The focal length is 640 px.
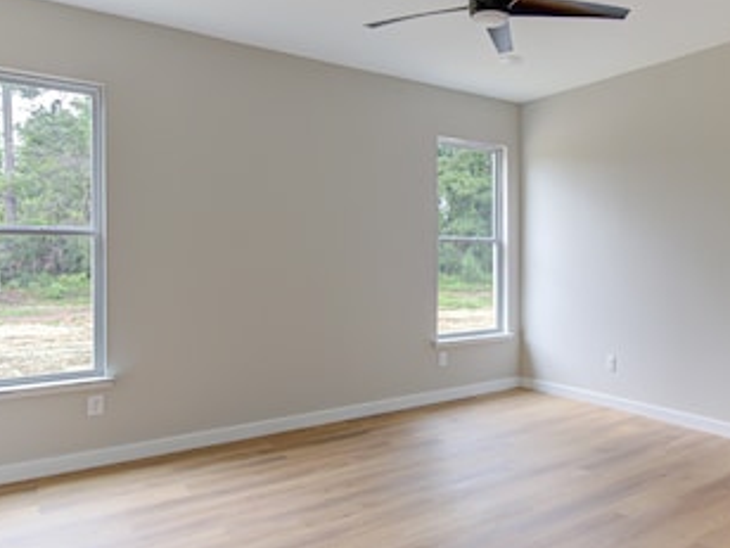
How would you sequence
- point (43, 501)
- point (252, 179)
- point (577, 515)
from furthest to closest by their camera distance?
point (252, 179), point (43, 501), point (577, 515)

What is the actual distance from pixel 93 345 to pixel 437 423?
229 cm

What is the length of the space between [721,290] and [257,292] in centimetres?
325

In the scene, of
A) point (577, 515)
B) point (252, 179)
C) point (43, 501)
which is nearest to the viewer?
point (577, 515)

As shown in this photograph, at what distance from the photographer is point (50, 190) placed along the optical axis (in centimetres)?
429

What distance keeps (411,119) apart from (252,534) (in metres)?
3.42

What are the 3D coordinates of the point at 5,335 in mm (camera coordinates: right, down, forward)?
(-1944, 343, 4212)

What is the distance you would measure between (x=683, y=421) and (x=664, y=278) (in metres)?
1.05

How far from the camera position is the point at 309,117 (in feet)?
16.2

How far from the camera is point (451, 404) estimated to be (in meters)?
5.38

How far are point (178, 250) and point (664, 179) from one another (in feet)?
11.3

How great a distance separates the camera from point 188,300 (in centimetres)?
458

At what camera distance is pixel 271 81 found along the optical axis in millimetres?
4789

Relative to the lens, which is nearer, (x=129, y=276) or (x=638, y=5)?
(x=638, y=5)

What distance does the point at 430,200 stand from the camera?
17.8 feet

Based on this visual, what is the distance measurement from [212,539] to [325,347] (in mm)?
2047

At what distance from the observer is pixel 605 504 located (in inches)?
121

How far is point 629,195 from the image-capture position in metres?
4.71

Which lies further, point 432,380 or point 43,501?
point 432,380

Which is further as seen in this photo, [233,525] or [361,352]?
[361,352]

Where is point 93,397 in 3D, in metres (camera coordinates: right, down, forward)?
(-1.54, 0.73, 4.34)

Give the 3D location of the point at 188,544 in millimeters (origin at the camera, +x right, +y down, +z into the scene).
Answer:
(-725, 1188, 3099)

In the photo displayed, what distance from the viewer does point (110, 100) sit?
4.35m
